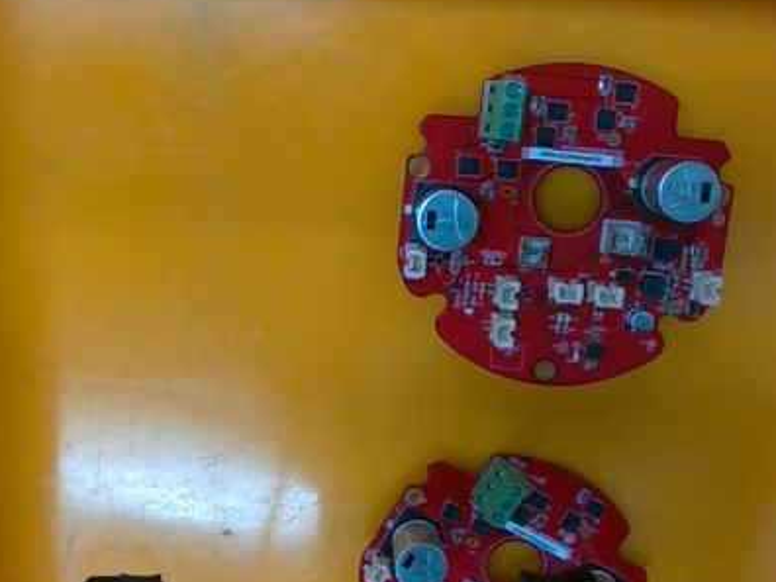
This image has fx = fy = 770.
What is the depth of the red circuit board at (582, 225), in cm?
21.7
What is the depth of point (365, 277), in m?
0.234
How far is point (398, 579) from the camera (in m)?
0.237
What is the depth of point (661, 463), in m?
0.247
